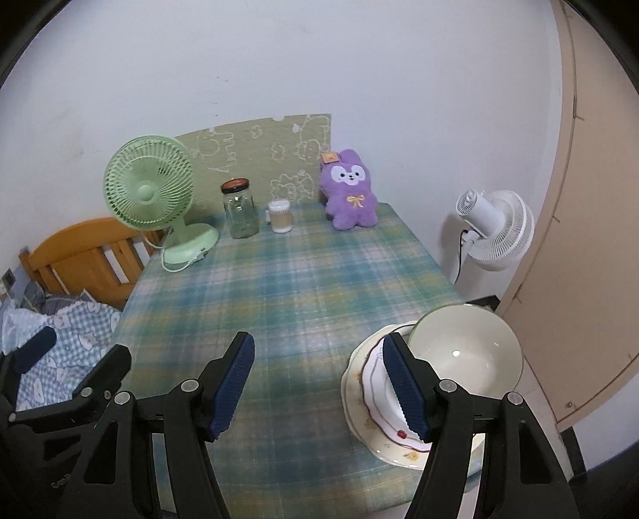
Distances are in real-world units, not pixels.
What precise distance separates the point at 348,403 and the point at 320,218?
0.52m

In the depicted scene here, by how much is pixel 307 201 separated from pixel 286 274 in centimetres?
31.4

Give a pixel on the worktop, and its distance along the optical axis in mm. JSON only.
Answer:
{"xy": [280, 279], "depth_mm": 483}

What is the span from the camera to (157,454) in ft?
0.70

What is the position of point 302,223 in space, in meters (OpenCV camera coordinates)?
(-0.043, -0.134, 0.648)

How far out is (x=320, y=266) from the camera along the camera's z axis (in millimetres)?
507

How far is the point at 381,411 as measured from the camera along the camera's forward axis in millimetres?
237

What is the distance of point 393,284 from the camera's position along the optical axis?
458 millimetres

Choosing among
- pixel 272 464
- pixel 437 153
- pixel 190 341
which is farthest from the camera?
pixel 437 153

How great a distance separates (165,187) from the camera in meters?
0.39

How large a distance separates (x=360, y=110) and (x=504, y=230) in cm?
56.3

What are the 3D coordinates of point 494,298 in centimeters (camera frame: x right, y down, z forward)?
(110.6, 15.6, 125.0)

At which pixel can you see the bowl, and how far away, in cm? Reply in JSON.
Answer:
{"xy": [468, 351], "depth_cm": 23.4}

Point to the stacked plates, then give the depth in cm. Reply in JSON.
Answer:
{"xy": [383, 435], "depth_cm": 21.6}

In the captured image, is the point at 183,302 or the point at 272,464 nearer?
the point at 272,464

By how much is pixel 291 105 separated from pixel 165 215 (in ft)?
1.35

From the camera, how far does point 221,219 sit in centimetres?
68.5

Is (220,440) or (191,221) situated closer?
(220,440)

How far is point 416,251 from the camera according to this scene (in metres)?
0.54

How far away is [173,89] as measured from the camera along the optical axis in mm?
422
